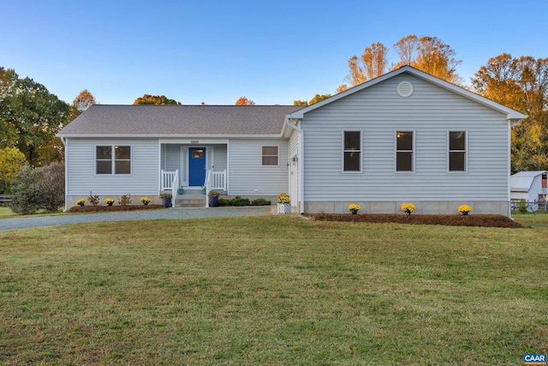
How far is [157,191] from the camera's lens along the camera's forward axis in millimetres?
16391

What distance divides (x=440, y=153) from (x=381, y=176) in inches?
79.7

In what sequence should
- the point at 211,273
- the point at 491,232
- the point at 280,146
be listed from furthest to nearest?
the point at 280,146 > the point at 491,232 > the point at 211,273

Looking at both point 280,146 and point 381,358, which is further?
point 280,146

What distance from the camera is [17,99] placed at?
35688mm

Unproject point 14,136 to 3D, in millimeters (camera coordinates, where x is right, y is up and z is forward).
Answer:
(-24026, 4275, 35156)

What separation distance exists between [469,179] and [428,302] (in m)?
9.36

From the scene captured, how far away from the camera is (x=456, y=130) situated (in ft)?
39.8

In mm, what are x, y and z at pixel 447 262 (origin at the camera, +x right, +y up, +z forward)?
(2770, -1272, 6074)

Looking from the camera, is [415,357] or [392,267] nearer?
[415,357]

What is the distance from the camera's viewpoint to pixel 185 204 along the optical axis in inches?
635

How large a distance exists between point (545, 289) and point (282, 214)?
26.3ft

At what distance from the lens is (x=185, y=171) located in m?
17.4

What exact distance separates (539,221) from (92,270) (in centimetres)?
1753

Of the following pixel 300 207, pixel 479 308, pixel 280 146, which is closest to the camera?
pixel 479 308

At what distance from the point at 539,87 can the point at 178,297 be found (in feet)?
128

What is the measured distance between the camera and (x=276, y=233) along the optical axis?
28.6 feet

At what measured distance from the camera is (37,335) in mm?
3188

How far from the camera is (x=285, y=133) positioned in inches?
605

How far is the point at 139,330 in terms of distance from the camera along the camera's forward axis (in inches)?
131

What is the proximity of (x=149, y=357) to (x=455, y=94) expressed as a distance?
12.1 metres

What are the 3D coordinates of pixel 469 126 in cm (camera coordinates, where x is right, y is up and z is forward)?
(625, 180, 1214)

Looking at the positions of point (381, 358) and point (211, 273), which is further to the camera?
point (211, 273)
